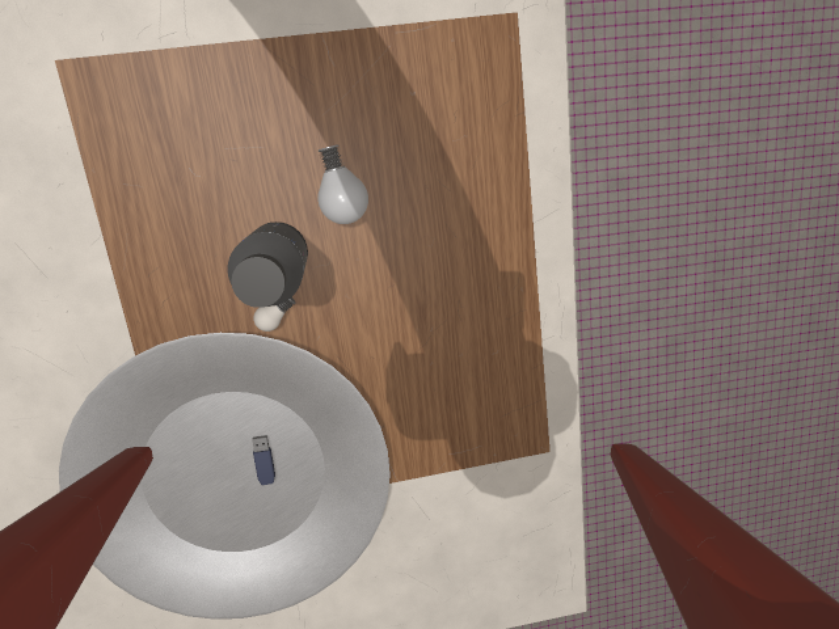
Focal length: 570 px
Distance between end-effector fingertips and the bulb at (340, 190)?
33.1 centimeters
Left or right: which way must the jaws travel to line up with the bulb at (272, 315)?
left
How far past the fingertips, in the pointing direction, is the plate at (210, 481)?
31.7 centimeters
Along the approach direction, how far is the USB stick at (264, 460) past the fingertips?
31.8 centimeters
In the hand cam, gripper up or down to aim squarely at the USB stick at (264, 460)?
down
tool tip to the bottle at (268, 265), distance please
23.8 centimeters
